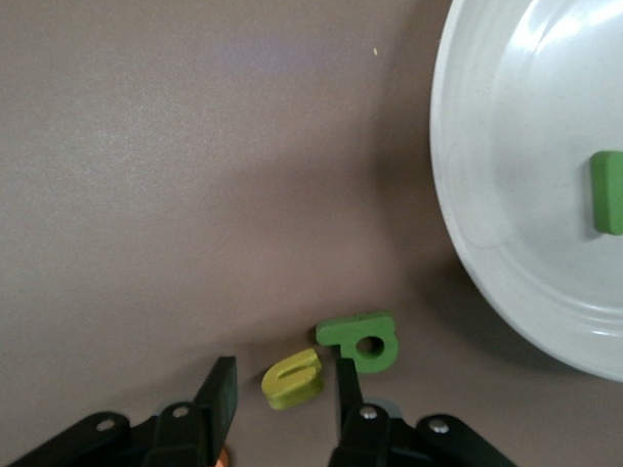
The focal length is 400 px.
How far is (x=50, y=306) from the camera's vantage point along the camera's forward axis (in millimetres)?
165

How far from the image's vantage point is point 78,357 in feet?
0.55

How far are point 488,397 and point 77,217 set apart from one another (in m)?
0.19

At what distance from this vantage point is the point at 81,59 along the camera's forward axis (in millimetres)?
147

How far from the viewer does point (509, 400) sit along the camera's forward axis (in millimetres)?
175

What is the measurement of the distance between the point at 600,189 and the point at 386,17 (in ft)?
0.34

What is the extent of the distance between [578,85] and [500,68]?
0.03 meters

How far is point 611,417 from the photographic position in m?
0.18

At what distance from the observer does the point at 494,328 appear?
0.550 ft

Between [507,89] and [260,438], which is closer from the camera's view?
[507,89]

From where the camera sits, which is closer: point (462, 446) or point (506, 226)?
point (462, 446)

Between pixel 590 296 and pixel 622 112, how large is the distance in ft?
0.24

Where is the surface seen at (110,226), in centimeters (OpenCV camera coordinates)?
(-8.1, -0.3, 15.9)

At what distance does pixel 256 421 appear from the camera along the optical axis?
175 millimetres

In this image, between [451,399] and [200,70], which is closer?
[200,70]

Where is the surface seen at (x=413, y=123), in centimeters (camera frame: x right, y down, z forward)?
(3.9, -4.2, 15.1)

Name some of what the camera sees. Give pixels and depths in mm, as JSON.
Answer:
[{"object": "beige plate", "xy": [517, 195], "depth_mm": 152}]

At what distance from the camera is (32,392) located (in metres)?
0.17
